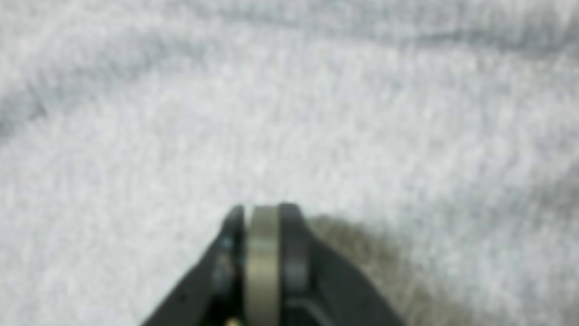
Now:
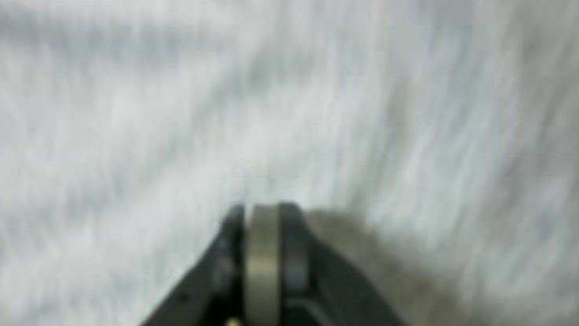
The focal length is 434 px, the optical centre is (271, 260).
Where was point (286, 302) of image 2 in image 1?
on the gripper
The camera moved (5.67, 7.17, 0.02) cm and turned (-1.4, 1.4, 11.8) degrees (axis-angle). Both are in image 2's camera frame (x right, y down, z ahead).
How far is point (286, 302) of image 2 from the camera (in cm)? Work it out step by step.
Same point in image 1: it moves with the camera, so can't triangulate
Depth by eye ~ 9.1 cm
